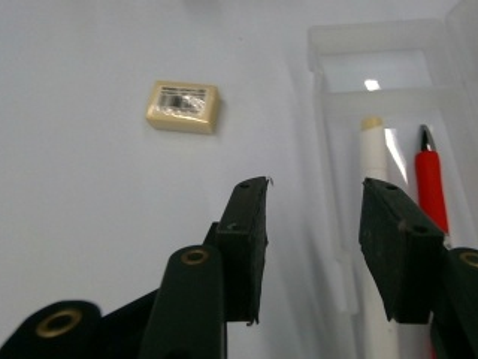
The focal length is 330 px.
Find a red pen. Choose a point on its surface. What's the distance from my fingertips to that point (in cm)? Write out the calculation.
Where the fingertips would meet: at (307, 198), depth ≈ 11.2 cm
Red pen: at (430, 183), depth ≈ 14.9 cm
Forward = object depth - fingertip depth = 14.9 - 11.2 = 3.7 cm
Right of the fingertips ≈ 6.0 cm
Down from the fingertips ≈ -0.5 cm
Total distance = √(forward² + right² + down²) = √(3.7² + 6.0² + (-0.5)²) = 7.1 cm
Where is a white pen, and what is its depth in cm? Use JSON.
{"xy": [372, 160], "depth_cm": 15.8}
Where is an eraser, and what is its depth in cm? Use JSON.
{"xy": [182, 106], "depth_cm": 16.1}
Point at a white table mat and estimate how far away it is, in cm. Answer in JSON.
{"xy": [61, 225], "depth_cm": 15.4}
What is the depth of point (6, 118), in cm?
17.5
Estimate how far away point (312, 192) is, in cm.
15.8
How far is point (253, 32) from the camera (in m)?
0.194
